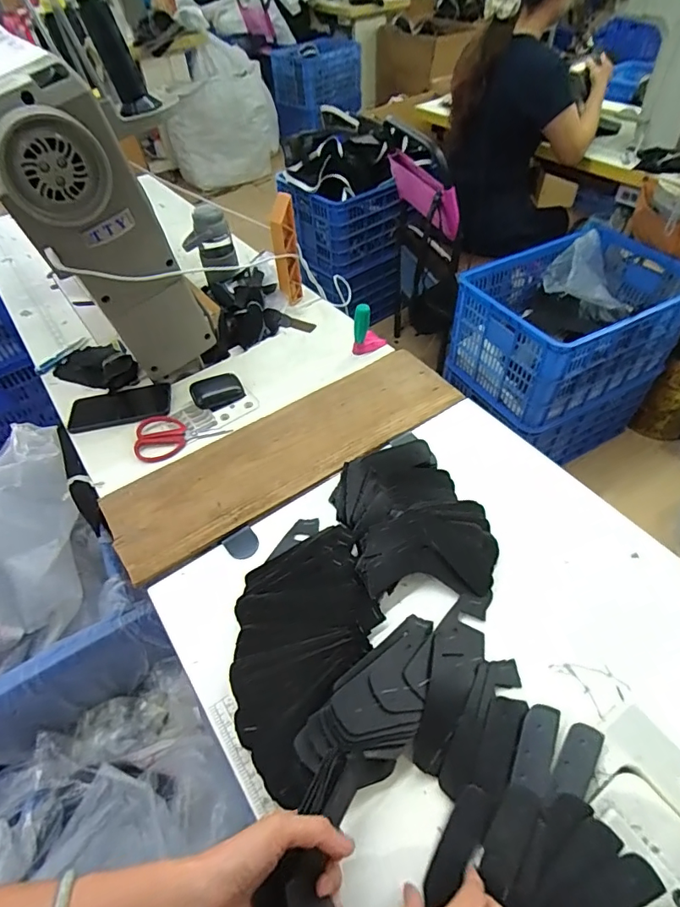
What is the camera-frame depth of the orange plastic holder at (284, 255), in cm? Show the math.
Edges: (278, 192), (293, 305)
Real span parallel to the image plane ≈ 22.2 cm
Span in pixels = √((293 - 278)² + (305 - 192)²) = 114 px
Focal length ≈ 480 px
Depth = focal length × real span / span in pixels = 480 × 22.2 / 114 = 93.5 cm
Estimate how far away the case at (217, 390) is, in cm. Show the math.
Edges: (192, 401), (240, 381)
Real span parallel to the image plane ≈ 8.8 cm
Span in pixels = √((240 - 192)² + (401 - 381)²) = 52 px
Depth = focal length × real span / span in pixels = 480 × 8.8 / 52 = 81.2 cm
